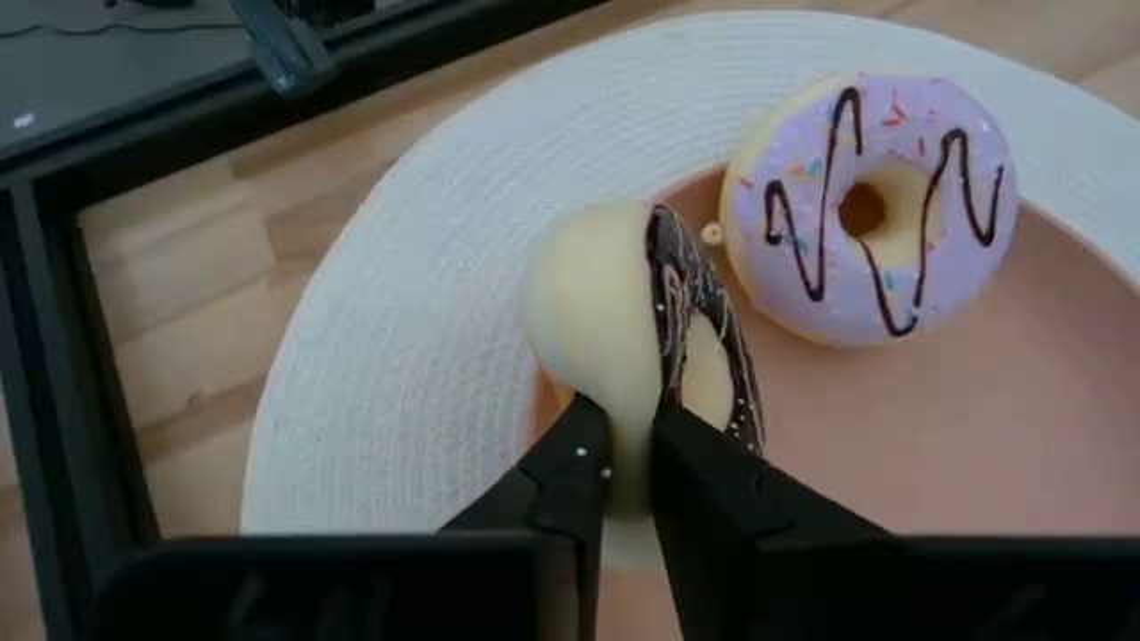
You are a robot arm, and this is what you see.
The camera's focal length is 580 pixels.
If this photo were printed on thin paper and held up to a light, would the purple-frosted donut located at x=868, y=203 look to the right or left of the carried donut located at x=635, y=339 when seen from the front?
right
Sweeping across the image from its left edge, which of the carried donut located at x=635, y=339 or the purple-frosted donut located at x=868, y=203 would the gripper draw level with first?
the carried donut
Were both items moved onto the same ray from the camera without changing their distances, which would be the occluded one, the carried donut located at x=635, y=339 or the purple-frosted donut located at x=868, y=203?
the purple-frosted donut
